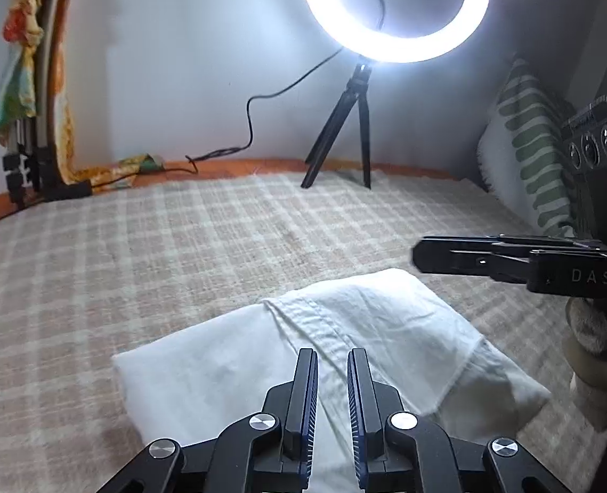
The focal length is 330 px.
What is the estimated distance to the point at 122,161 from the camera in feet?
1.320

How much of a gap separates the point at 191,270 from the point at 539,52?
101.3cm

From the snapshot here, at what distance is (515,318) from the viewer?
337 millimetres

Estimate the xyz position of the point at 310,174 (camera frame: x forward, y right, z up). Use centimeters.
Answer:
(46.9, 1.0, 10.4)

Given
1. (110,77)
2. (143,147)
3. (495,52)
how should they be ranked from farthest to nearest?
(495,52)
(143,147)
(110,77)

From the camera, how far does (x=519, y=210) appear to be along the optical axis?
66.6cm

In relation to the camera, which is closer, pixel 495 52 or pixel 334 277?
pixel 334 277

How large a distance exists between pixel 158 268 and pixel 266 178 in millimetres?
234

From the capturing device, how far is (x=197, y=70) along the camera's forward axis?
38.7cm

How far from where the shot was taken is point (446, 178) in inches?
27.72

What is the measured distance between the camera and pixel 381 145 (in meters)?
0.639

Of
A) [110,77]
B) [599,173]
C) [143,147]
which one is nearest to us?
[599,173]

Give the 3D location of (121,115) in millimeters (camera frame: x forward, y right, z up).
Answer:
(372, -251, 181)

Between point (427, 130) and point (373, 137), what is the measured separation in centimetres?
14.8

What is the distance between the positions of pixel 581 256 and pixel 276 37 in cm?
45.6

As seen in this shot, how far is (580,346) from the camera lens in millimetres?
145

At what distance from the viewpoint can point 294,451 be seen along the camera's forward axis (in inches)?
2.63

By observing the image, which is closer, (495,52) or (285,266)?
(285,266)

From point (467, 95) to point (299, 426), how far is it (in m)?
0.788

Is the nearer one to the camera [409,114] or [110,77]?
[110,77]

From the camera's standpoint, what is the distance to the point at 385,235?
1.351 feet

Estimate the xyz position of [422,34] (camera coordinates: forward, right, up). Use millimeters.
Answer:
(364, 157, 299)

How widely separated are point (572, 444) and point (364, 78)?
0.518m
